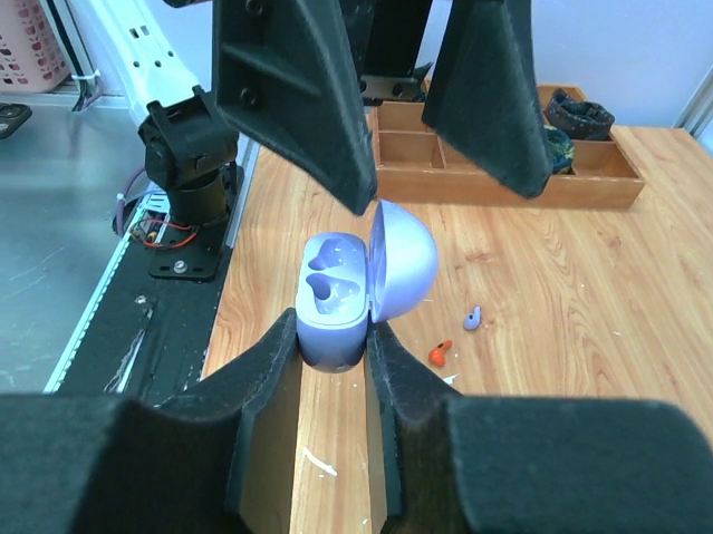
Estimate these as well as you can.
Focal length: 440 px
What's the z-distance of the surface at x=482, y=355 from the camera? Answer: around 41.9 cm
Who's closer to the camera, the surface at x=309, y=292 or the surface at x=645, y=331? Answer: the surface at x=309, y=292
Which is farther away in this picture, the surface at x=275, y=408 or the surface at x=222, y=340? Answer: the surface at x=222, y=340
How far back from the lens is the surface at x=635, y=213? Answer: around 58.0 cm
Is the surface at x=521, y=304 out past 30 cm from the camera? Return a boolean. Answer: true
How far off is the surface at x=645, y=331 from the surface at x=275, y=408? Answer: around 48.3 cm
